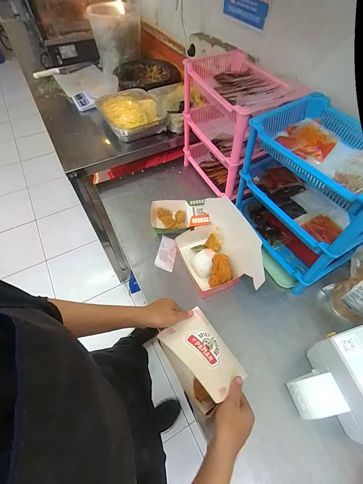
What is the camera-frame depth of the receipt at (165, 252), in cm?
69.3
